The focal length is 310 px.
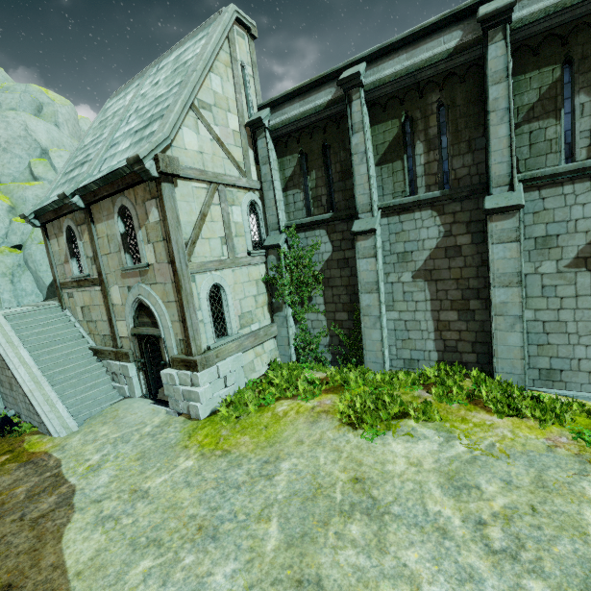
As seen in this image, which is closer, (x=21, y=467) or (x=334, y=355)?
(x=21, y=467)

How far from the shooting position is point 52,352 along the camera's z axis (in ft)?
38.4

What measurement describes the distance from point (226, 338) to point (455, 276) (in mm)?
7390

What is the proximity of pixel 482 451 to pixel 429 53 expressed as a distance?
1006 centimetres

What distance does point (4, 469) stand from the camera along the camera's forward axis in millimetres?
8095

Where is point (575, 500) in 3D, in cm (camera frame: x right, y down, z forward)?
(424, 310, 462)

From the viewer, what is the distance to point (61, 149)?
1973cm

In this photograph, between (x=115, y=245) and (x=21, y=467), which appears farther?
(x=115, y=245)

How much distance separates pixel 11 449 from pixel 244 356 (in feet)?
23.9

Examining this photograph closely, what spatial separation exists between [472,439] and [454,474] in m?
1.07

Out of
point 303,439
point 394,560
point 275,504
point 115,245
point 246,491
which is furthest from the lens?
point 115,245

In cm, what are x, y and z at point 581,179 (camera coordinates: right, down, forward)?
(693, -281, 746)

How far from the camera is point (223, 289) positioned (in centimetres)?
1032

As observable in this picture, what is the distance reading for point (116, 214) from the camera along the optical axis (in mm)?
10009

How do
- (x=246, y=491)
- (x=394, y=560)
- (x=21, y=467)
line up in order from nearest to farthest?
(x=394, y=560)
(x=246, y=491)
(x=21, y=467)

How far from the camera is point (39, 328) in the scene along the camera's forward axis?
12387 millimetres

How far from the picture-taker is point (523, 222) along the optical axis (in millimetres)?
8144

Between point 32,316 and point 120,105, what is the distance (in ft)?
31.9

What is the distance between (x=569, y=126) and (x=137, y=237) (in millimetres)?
14260

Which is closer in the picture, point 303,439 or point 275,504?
point 275,504

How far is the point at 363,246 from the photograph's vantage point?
393 inches

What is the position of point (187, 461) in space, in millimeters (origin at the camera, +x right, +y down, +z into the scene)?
(-2592, 4009, 7370)

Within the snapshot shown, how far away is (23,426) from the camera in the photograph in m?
10.2
